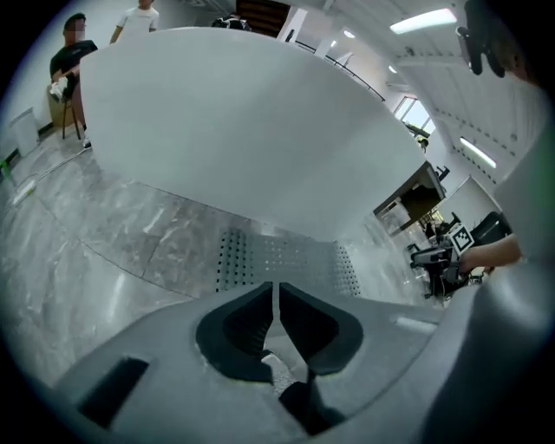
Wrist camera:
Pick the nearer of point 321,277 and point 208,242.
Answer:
That would be point 208,242.
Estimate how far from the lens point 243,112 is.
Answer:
Somewhere near 271 mm.
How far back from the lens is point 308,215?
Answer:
Close to 532 mm.
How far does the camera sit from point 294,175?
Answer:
I'd say 405 mm.
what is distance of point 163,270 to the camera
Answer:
The depth is 311 mm.
